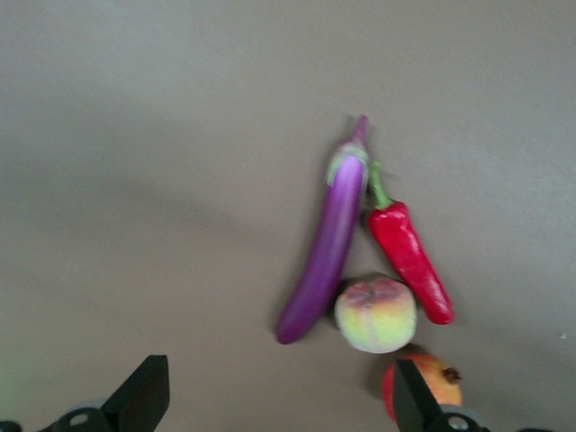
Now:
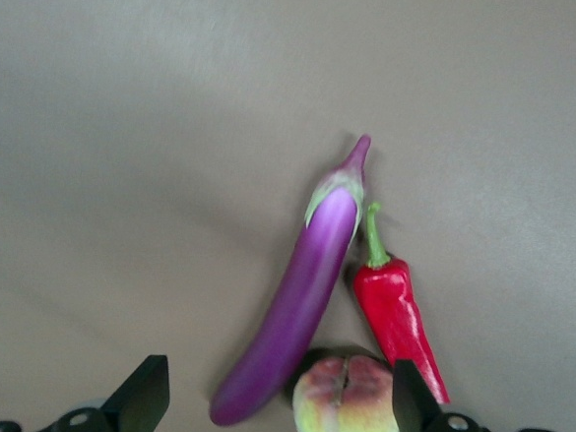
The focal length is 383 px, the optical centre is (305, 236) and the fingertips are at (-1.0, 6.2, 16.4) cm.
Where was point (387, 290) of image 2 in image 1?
[393, 224]
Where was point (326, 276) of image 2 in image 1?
[348, 220]
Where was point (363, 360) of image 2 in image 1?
[382, 279]
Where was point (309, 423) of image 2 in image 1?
[351, 322]
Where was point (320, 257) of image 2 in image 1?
[342, 207]
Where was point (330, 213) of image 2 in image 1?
[345, 174]
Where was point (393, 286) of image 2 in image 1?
[396, 220]
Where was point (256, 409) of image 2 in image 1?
[310, 327]
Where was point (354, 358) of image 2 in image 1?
[376, 279]
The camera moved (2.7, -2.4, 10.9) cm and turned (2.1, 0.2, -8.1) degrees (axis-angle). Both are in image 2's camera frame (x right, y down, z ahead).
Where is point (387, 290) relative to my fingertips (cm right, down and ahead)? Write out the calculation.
Same point in image 1: (393, 224)
Lens distortion: small
Corrected for the turn = (393, 224) rotated by (-2.1, -0.2, 8.1) degrees = (391, 250)
Disparity in y = 250 - 290 = -40 px
Pixels from centre = 250 - 236 = 14 px
Depth = (focal length * move down - pixels from centre * move ahead) / disparity = (383 * (-2.4) - 14 * 10.9) / (-40) = (-919.2 - 152.6) / (-40) = -1071.8 / (-40) = 26.8 cm
Right of the camera = (x - centre x) * depth / focal length = (387 - 305) * 26.8 / 383 = 5.7 cm
Down from the camera = (y - centre y) * depth / focal length = (290 - 236) * 26.8 / 383 = 3.8 cm
From the fingertips = (right, down, depth) - fingertips = (5.7, 3.8, 26.8) - (-1.0, 6.2, 16.4) = (6.7, -2.4, 10.4) cm
Between the fingers? no
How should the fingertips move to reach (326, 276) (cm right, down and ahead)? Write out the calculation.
Same point in image 1: (348, 220)
Lens distortion: small
Corrected for the turn = (348, 220) rotated by (-2.1, -0.2, 8.1) degrees = (347, 240)
Disparity in y = 240 - 276 = -36 px
Pixels from centre = 240 - 236 = 4 px
Depth = (focal length * move down - pixels from centre * move ahead) / disparity = (383 * (-2.4) - 4 * 10.9) / (-36) = (-919.2 - 43.6) / (-36) = -962.8 / (-36) = 26.7 cm
Right of the camera = (x - centre x) * depth / focal length = (326 - 305) * 26.7 / 383 = 1.5 cm
Down from the camera = (y - centre y) * depth / focal length = (276 - 236) * 26.7 / 383 = 2.8 cm
From the fingertips = (right, down, depth) - fingertips = (1.5, 2.8, 26.7) - (-1.0, 6.2, 16.4) = (2.5, -3.4, 10.3) cm
Between the fingers? no
